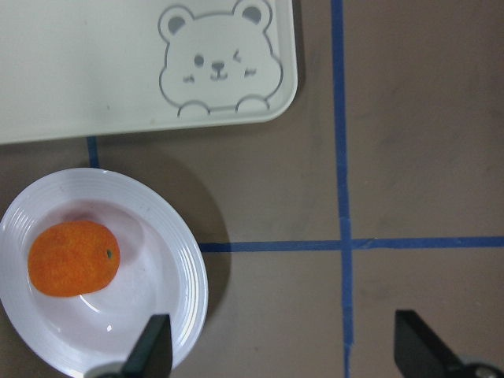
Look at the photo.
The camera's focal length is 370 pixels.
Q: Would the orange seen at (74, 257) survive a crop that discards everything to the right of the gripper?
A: yes
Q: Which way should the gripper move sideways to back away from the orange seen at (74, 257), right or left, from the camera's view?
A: right
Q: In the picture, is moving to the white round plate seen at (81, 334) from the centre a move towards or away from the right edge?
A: away from
